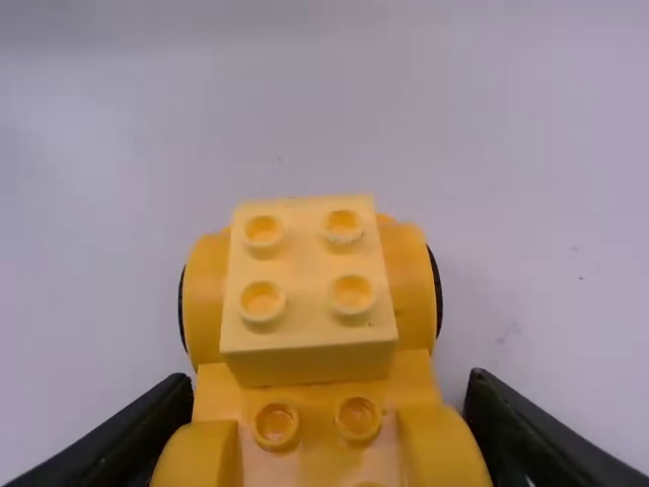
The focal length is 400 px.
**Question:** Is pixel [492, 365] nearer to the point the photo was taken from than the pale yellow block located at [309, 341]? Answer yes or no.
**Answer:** No.

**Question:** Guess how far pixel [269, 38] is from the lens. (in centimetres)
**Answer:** About 21.8 cm.

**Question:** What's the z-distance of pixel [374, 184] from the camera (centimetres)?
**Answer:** About 14.7 cm.

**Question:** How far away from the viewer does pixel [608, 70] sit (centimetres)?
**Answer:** About 18.8 cm.

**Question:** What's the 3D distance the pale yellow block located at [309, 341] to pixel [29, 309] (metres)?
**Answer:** About 0.100 m.

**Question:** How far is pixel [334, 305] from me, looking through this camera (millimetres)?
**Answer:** About 72 mm.

